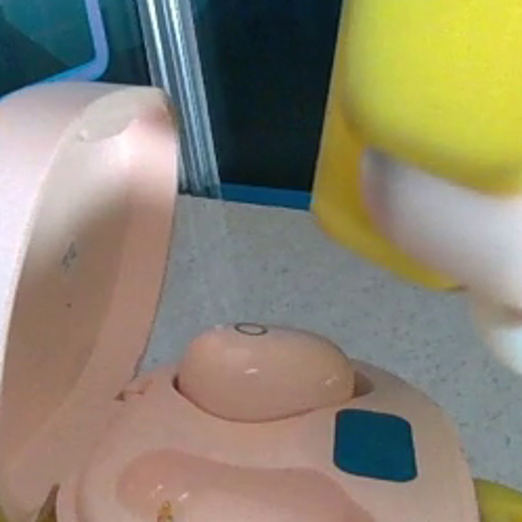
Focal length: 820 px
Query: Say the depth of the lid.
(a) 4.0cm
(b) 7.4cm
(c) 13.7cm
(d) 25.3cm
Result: (b)
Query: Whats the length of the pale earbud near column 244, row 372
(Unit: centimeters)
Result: 2.0cm
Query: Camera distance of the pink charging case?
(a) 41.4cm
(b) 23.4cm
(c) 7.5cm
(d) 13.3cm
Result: (c)
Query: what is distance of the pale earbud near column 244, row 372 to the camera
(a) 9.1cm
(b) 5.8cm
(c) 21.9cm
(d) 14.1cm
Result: (a)
